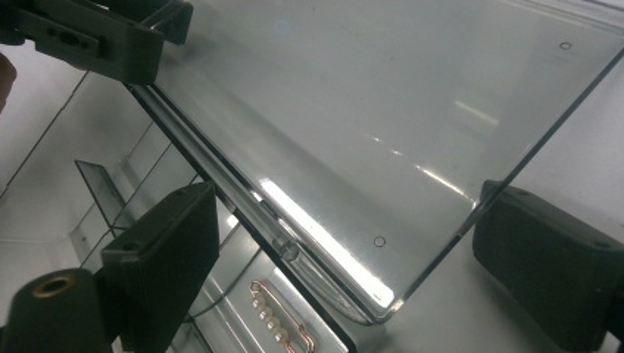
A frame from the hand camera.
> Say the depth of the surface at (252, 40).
~18.2 centimetres
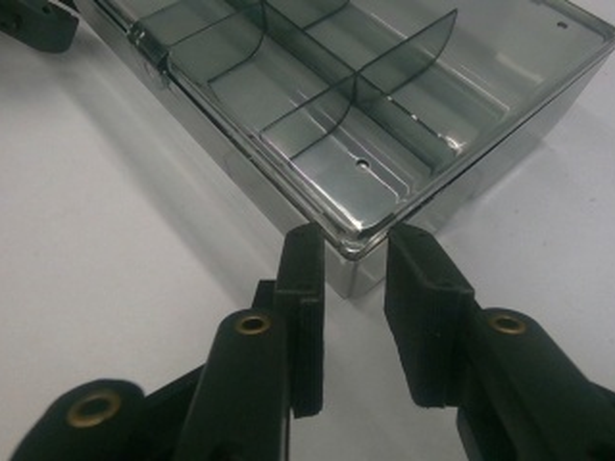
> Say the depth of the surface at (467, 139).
~17.4 centimetres
